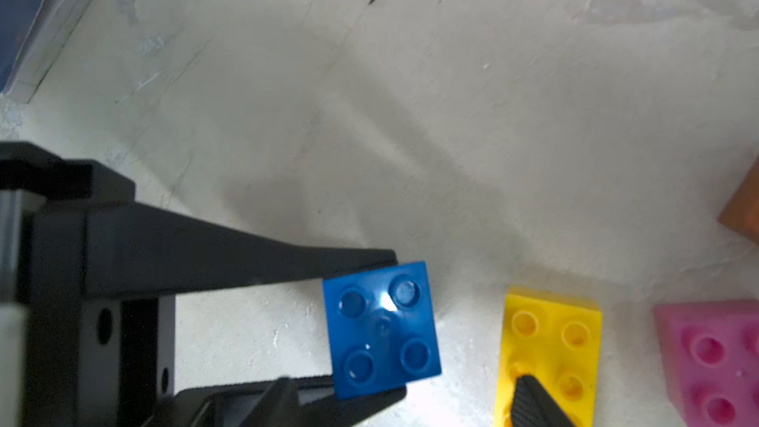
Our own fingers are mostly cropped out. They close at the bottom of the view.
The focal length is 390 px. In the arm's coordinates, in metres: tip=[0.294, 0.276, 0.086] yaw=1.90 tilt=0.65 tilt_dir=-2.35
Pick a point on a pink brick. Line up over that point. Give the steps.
Pink brick: at (732, 357)
Going straight down, the gripper lands at: (431, 373)
Offset right in the image: about 0.086 m
Offset up in the image: about 0.004 m
Image right, in the arm's axes = (cos(yaw), sin(yaw)) = (cos(1.90), sin(1.90)) = (-0.323, 0.946)
Image up, in the arm's axes = (-sin(yaw), cos(yaw)) = (-0.946, -0.323)
Move = offset right * image right + offset up * image up = 0.086 * (-0.323, 0.946) + 0.004 * (-0.946, -0.323) = (-0.032, 0.080) m
Goal = tip + move = (0.294, 0.276) + (-0.032, 0.080) = (0.262, 0.356) m
Length of the move = sqrt((-0.032)^2 + 0.080^2) = 0.086 m
Lined up to begin with (within 0.02 m)? 0.086 >= 0.02, so no
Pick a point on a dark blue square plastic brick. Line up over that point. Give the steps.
Dark blue square plastic brick: at (378, 302)
Going straight down, the gripper lands at: (431, 373)
Offset right in the image: about -0.015 m
Offset up in the image: about 0.019 m
Image right, in the arm's axes = (cos(yaw), sin(yaw)) = (cos(1.90), sin(1.90)) = (-0.323, 0.946)
Image up, in the arm's axes = (-sin(yaw), cos(yaw)) = (-0.946, -0.323)
Move = offset right * image right + offset up * image up = -0.015 * (-0.323, 0.946) + 0.019 * (-0.946, -0.323) = (-0.013, -0.020) m
Goal = tip + move = (0.294, 0.276) + (-0.013, -0.020) = (0.281, 0.256) m
Length of the move = sqrt((-0.013)^2 + (-0.020)^2) = 0.024 m
Lined up to begin with (within 0.02 m)? 0.024 >= 0.02, so no
